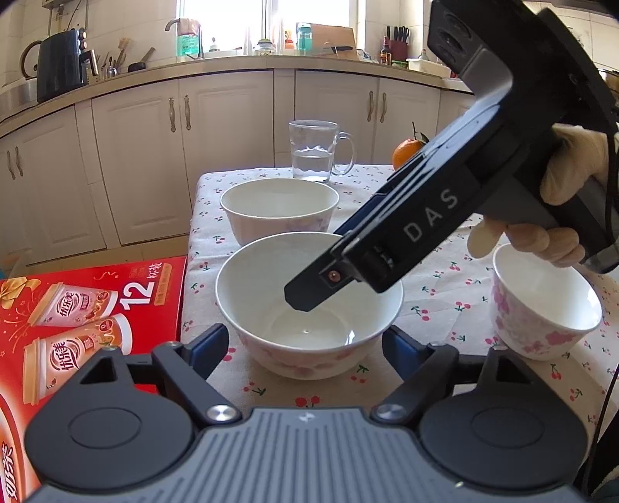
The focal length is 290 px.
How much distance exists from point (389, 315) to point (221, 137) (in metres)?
1.085

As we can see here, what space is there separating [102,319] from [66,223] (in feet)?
3.848

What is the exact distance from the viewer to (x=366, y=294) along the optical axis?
0.180 metres

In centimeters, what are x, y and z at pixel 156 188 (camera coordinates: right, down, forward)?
(-61.5, -29.5, 104.3)

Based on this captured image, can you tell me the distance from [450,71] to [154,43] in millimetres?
1542

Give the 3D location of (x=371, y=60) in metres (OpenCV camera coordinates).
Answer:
(0.380, -1.170, 1.364)

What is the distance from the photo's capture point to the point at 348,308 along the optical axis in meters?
0.188

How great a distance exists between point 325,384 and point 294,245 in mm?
95

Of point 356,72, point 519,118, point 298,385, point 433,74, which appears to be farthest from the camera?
point 433,74

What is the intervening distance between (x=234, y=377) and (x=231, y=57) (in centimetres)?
106.6

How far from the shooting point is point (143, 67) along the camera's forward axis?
1.046m

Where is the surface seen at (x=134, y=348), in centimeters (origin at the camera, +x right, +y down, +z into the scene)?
(-14.2, 7.3, 19.9)

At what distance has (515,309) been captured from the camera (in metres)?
0.151

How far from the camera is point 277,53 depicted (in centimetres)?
122.3

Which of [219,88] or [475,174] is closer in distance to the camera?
[475,174]

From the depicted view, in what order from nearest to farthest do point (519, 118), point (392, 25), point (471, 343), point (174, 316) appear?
point (519, 118) < point (471, 343) < point (174, 316) < point (392, 25)

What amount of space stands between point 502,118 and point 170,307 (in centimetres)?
27.0

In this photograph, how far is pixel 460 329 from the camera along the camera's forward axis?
19.7 centimetres

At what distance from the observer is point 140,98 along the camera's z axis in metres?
0.823

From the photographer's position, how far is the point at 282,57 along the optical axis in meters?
0.879

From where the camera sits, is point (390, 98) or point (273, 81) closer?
point (273, 81)

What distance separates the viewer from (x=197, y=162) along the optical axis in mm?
1045

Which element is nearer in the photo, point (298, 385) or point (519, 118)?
point (519, 118)
